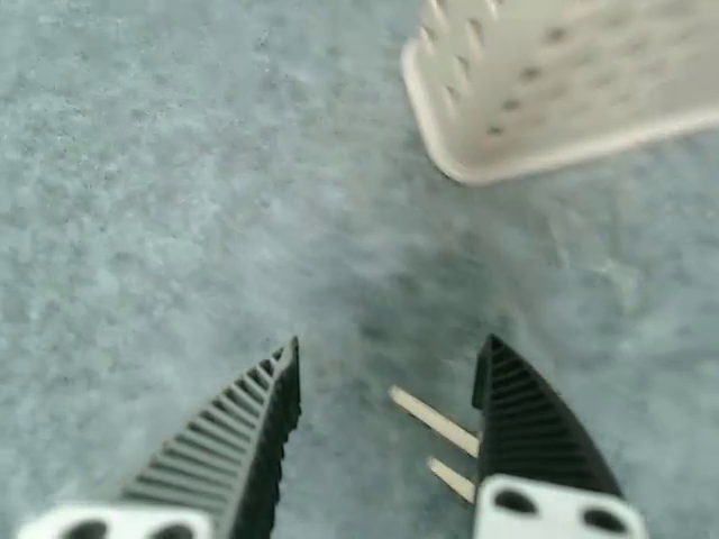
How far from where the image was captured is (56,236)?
7.11 inches

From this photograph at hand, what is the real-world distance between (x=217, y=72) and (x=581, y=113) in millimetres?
135

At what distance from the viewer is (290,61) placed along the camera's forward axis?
20.1 centimetres

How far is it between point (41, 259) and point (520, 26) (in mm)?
170

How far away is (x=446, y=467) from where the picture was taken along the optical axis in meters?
0.164

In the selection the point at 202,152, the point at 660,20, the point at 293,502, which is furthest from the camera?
the point at 202,152

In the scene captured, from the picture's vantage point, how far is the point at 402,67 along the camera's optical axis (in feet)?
0.659

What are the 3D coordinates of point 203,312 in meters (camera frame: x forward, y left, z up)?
(0.175, 0.053, -0.014)

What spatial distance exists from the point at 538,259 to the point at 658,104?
0.070 meters

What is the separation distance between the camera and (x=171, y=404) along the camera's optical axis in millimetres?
168

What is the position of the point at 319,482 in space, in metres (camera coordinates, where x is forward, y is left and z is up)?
(0.163, 0.012, -0.068)

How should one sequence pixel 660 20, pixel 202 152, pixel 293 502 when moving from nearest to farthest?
1. pixel 660 20
2. pixel 293 502
3. pixel 202 152

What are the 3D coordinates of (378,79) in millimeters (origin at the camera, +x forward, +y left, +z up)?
(200, -8, 76)

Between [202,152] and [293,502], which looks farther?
[202,152]

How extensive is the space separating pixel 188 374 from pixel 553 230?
0.137 m

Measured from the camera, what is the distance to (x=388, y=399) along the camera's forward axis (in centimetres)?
16.9

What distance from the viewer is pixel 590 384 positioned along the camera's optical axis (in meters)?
0.172

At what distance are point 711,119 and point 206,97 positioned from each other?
19.5 cm

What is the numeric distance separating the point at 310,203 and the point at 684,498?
160 mm

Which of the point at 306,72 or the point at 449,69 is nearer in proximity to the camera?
the point at 449,69

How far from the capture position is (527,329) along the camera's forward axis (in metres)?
0.175

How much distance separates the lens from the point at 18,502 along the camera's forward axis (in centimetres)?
16.0
